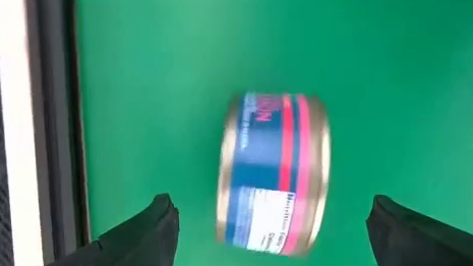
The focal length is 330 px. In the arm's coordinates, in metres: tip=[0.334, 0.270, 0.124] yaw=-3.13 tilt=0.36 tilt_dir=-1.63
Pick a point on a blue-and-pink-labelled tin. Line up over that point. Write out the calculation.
Blue-and-pink-labelled tin: pixel (272, 172)
Going straight down, the gripper lands at: (265, 203)
Offset right in the picture ≈ 0.003 m
Offset up in the picture ≈ 0.013 m
Picture right, in the arm's axes = (cos(yaw), sin(yaw)) = (cos(-3.13), sin(-3.13)) = (-1.000, -0.012)
Picture up, in the arm's axes = (-sin(yaw), cos(yaw)) = (0.012, -1.000)
Move = offset right × picture right + offset up × picture up = 0.003 × (-1.000, -0.012) + 0.013 × (0.012, -1.000) = (-0.003, -0.013) m
Target = tip + move = (0.334, 0.270) + (-0.003, -0.013) = (0.331, 0.257) m
Length of the move = √((-0.003)² + (-0.013)²) = 0.013 m
Lined up before the move (within 0.02 m)? 0.013 < 0.02, so yes
